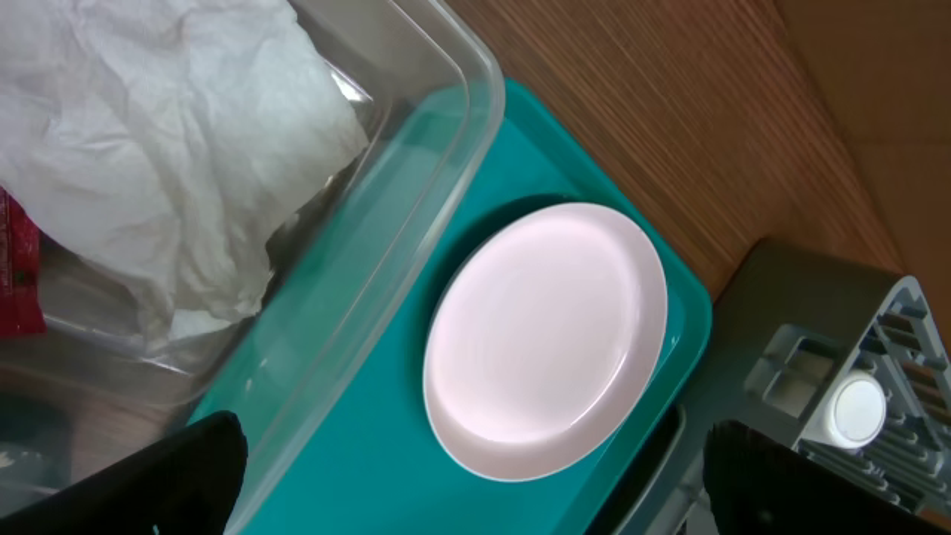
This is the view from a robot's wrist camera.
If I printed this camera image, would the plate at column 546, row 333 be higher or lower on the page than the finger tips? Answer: higher
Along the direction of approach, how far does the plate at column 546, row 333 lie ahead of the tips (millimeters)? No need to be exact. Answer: about 198 millimeters
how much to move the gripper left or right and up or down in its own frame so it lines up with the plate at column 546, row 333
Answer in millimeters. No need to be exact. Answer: 46 millimeters to the right and 108 millimeters down
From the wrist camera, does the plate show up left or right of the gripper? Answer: right
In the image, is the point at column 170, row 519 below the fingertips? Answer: yes
